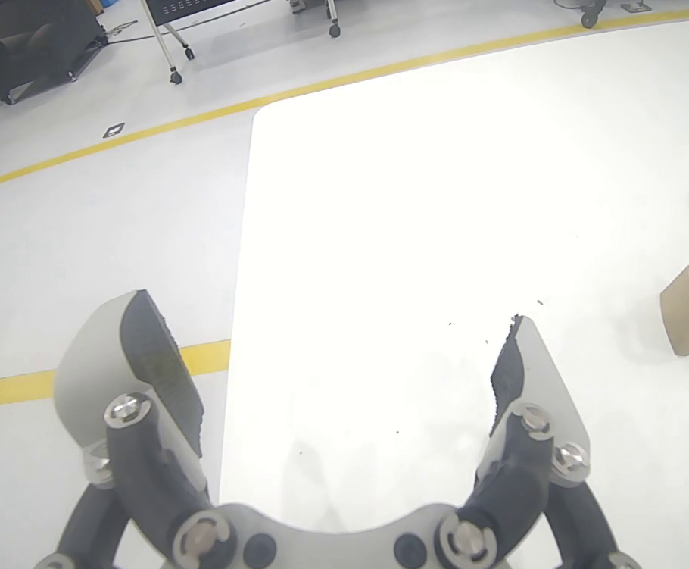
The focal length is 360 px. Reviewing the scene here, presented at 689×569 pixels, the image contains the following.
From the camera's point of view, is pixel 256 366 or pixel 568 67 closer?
pixel 256 366

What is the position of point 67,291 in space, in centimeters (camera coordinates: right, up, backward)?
(-124.5, -2.9, -157.9)

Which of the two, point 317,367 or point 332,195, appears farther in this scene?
point 332,195

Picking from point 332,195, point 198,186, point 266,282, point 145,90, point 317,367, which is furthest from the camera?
point 145,90

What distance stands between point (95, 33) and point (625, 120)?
5204 mm

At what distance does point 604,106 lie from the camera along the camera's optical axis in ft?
1.163

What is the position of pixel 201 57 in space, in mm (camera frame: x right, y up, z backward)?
(-1107, 1761, -2816)

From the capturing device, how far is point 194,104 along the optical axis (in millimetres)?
2361

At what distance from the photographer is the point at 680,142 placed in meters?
0.308

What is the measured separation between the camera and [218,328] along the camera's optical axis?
4.156 ft

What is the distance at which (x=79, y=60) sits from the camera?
3.587 metres

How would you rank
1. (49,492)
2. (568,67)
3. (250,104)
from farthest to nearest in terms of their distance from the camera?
(250,104)
(49,492)
(568,67)

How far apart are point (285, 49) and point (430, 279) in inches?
109.79

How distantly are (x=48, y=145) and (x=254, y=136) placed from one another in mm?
3091

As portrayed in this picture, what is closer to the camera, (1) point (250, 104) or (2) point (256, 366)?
(2) point (256, 366)

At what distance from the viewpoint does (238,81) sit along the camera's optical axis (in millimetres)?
2402

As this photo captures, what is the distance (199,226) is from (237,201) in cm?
20.1

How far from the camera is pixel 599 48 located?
0.414m

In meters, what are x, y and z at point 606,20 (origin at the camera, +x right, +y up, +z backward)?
(1.364, 1.378, -1.829)

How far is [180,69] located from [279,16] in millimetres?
906

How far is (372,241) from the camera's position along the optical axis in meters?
0.310

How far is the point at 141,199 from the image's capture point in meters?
1.860

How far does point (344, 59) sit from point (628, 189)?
7.627ft
